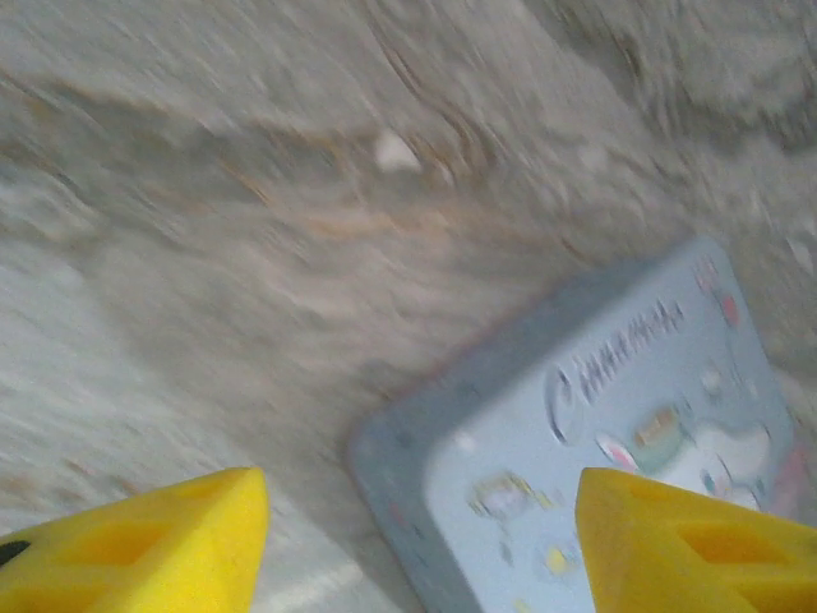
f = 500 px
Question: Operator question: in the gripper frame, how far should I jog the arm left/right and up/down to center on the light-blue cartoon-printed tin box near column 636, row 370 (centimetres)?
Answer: right 7.8cm and down 2.7cm

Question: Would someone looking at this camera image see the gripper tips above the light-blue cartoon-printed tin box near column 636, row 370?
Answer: no

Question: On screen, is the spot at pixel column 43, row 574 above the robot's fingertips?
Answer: no

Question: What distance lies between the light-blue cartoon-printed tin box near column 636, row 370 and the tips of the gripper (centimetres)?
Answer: 11.8cm

